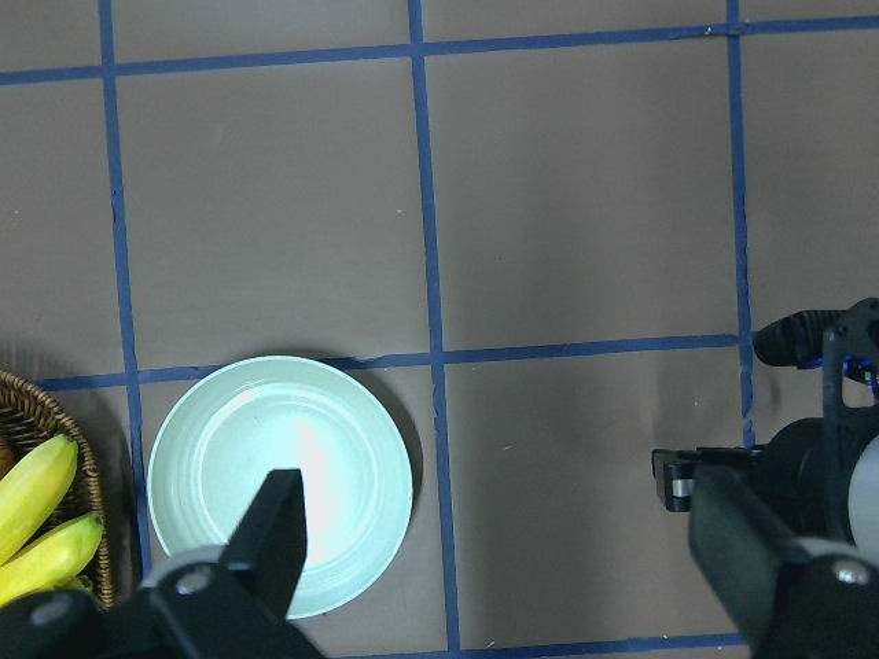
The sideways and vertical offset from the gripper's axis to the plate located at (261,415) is 16.4 centimetres left and 9.7 centimetres down.
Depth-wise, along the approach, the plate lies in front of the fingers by 31.9 centimetres.
